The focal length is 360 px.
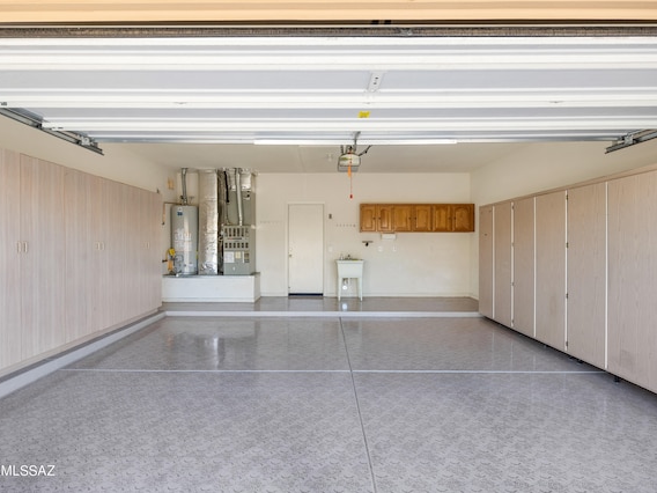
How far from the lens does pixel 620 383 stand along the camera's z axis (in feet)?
11.2

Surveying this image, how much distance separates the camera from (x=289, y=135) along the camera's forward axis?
3.85 m

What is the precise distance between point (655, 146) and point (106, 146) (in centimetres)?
695

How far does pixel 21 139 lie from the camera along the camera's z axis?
150 inches

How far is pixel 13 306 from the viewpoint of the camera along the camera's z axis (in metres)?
3.16

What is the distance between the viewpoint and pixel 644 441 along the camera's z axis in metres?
2.40

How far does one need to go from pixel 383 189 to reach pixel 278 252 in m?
2.80

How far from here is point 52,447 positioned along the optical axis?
2.26m

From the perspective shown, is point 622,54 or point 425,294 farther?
point 425,294

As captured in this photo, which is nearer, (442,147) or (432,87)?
(432,87)

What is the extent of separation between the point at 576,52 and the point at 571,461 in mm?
2383

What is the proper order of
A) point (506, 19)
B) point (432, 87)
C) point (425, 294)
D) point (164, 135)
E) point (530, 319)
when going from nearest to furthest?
point (506, 19) → point (432, 87) → point (164, 135) → point (530, 319) → point (425, 294)

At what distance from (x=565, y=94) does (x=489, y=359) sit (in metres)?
2.77

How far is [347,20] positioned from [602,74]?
6.00 ft

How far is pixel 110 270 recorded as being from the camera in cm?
467

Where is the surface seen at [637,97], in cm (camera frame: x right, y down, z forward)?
(231, -111, 273)

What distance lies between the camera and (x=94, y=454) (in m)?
2.19

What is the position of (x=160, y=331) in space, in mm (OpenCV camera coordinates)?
(-2446, 1234, 5209)

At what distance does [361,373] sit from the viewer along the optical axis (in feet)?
11.8

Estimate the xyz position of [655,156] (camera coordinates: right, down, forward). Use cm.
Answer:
(333, -91, 371)

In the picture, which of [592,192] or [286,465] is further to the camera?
[592,192]

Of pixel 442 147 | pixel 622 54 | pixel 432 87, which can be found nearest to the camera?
pixel 622 54

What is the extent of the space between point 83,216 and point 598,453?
516cm
